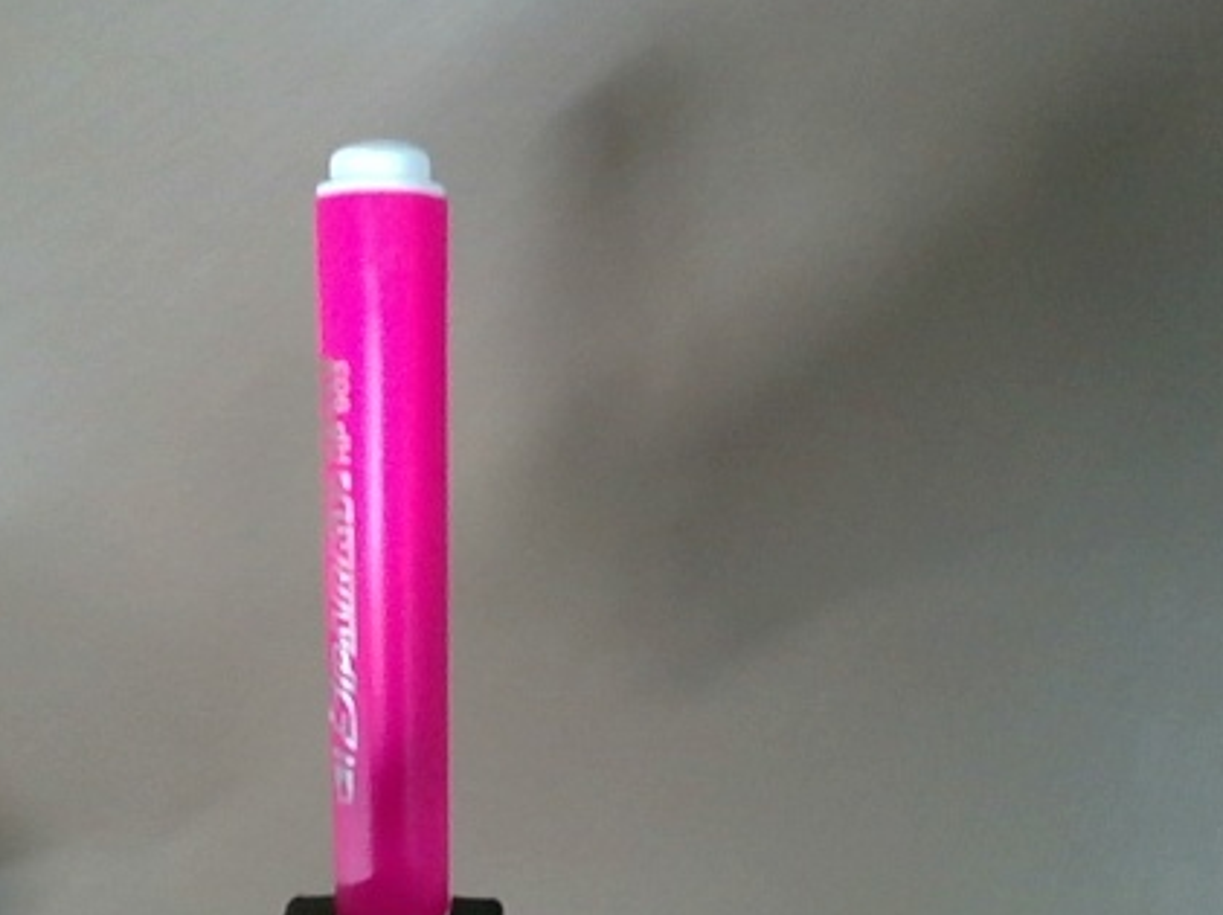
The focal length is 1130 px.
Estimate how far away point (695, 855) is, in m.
0.283
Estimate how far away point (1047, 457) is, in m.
0.213
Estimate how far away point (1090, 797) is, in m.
0.252
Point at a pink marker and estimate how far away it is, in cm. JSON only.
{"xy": [379, 204], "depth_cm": 12.3}
